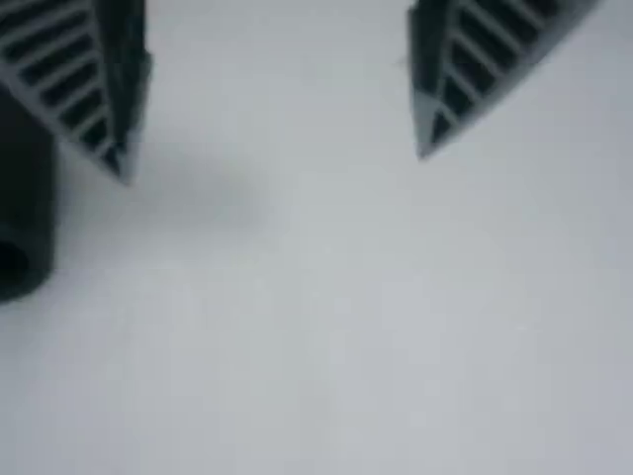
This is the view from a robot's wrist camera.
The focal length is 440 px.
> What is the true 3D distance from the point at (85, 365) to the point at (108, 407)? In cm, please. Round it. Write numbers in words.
two centimetres
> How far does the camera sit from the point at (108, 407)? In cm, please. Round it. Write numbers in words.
twenty-two centimetres
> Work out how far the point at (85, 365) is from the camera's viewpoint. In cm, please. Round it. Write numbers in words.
twenty-two centimetres
